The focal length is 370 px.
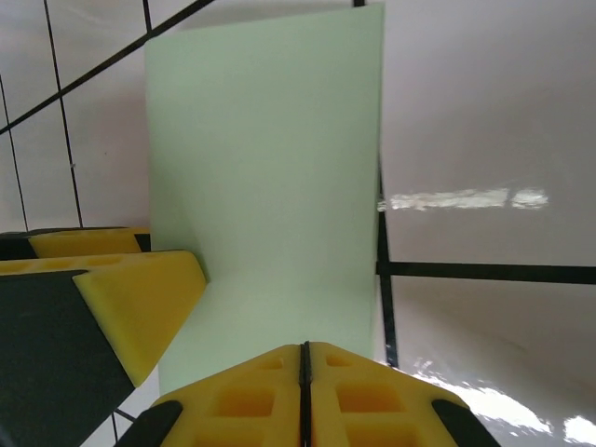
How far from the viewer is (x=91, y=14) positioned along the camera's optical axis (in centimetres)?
18.6

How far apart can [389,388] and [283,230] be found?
0.233ft

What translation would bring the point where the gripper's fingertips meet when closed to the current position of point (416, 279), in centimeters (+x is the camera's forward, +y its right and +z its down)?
(1.0, 3.1, -2.0)

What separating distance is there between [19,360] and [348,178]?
0.10m

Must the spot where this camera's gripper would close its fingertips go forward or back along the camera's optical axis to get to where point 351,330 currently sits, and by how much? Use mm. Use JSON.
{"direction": "forward", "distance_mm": 25}

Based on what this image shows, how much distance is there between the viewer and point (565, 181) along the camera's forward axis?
79 mm

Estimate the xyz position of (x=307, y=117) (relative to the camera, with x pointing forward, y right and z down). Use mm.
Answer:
(117, 3, -35)

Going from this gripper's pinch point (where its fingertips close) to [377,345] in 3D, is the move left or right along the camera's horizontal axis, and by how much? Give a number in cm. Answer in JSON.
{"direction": "right", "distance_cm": 2.3}

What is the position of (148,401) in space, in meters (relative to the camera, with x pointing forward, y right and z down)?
(0.206, -0.084, 0.099)

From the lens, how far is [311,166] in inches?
4.66

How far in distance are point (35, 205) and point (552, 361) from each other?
12.54 inches

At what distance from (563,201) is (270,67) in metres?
0.09

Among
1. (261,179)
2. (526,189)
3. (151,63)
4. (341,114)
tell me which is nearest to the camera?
(526,189)

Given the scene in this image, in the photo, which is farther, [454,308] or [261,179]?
[261,179]

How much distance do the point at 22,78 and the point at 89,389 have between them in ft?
0.83

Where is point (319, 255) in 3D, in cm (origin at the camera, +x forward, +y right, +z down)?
(12.1, 0.7, 0.9)

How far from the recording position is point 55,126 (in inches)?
9.07

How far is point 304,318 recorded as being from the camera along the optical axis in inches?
5.08

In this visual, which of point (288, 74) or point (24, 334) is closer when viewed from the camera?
point (24, 334)

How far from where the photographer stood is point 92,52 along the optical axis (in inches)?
7.51

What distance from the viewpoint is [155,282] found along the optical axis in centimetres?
11.0

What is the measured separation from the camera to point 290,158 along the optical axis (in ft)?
0.40

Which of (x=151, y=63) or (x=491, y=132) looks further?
(x=151, y=63)

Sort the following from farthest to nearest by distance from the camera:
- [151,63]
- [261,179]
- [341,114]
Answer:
1. [151,63]
2. [261,179]
3. [341,114]

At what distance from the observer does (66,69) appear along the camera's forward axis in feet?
0.69

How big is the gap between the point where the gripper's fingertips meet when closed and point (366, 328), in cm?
2.9

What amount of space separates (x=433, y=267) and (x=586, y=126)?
46 millimetres
